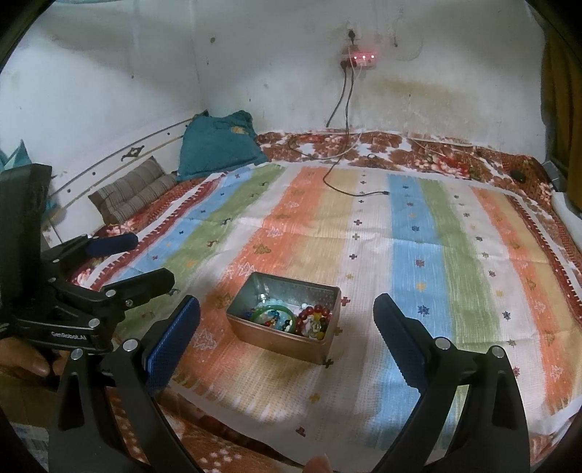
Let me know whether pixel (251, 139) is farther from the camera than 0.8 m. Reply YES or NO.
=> YES.
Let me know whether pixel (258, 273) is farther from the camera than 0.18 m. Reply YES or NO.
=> YES.
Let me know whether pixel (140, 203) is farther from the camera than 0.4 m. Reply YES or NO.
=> YES.
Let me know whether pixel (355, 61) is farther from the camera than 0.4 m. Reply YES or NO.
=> YES.
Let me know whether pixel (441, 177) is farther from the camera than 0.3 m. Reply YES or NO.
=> YES.
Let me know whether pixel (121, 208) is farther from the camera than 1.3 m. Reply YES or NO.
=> NO.
